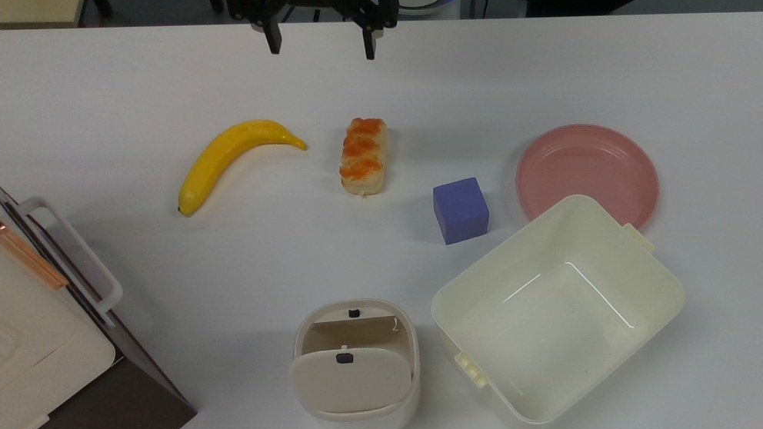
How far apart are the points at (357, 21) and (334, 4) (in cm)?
2.9
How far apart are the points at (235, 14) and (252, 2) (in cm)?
2.0
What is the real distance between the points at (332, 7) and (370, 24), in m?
0.038
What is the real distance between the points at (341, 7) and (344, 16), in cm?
1.1
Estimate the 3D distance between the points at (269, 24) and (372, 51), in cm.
9.7
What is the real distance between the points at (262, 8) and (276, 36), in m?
0.051
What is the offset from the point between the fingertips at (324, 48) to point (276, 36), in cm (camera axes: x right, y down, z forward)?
-4.3, -0.7, -1.2
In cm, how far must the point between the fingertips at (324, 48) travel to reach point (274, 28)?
4.9
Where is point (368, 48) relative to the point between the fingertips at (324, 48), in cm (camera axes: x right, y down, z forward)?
4.6, 0.7, -1.8
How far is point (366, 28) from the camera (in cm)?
62.9
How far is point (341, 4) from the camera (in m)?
0.598
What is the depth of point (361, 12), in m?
0.615
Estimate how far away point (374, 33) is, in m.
0.641
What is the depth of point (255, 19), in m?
0.626
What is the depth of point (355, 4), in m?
0.611
